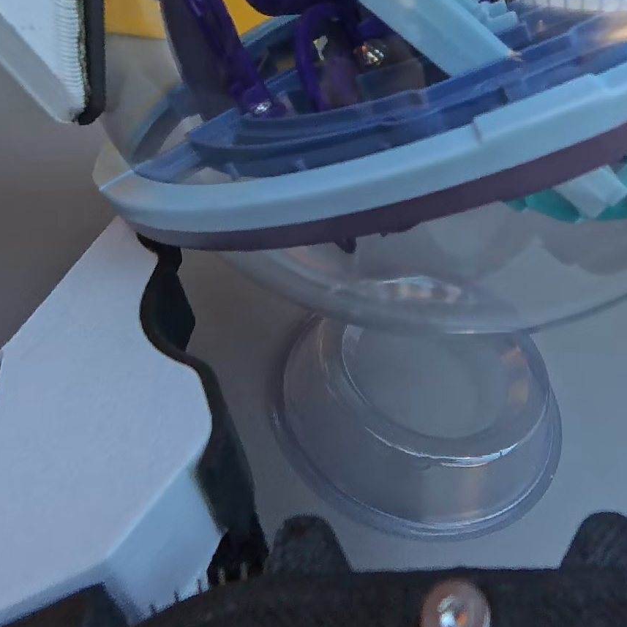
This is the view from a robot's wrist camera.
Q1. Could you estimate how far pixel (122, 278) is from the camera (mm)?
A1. Estimated at 105mm.

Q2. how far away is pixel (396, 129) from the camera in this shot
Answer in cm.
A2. Roughly 6.4cm.

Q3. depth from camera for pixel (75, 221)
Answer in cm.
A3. 27.1cm or so.

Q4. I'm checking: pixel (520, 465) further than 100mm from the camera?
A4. yes

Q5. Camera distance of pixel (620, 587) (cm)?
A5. Looks like 5.2cm.

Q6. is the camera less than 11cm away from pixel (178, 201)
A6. yes

